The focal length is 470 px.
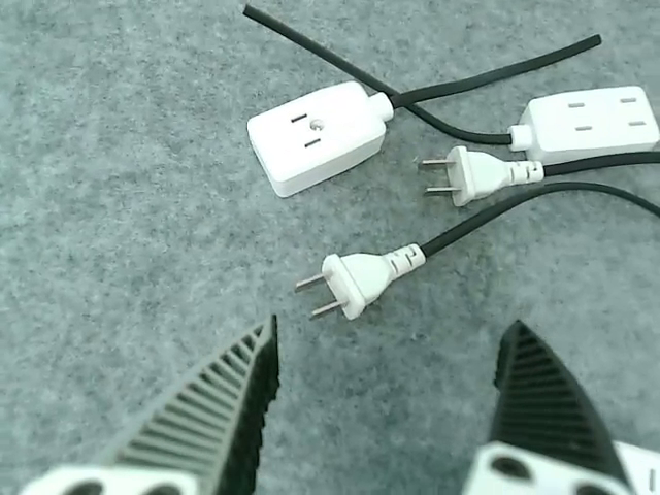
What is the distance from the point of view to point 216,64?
176 mm

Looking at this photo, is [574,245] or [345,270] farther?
[574,245]

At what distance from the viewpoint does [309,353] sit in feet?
0.51

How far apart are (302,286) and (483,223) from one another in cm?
7.0

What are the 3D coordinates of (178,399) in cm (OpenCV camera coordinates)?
(-2.7, 3.1, 9.1)

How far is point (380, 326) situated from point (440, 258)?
0.03 meters

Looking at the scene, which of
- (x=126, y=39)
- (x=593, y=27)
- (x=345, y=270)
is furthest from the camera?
(x=593, y=27)

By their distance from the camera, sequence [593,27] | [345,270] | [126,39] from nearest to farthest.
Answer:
[345,270] < [126,39] < [593,27]

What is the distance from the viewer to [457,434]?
156 millimetres

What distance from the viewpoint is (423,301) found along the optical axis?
0.540 feet

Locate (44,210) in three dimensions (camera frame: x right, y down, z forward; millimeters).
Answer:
(-91, -10, 156)

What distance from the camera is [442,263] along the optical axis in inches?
6.65

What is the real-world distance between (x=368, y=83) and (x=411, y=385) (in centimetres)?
11.2

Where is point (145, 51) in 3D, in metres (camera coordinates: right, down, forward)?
(-0.065, -0.071, 0.175)

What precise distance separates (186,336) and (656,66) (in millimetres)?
223

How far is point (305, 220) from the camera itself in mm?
166

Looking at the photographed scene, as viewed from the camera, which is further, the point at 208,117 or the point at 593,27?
the point at 593,27

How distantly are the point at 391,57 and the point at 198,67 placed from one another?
0.07 meters

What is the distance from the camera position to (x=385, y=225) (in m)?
0.17

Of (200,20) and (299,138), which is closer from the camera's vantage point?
(299,138)

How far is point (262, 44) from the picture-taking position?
0.18m

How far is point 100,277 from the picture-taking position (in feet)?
0.50

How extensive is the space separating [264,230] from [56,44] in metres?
0.10
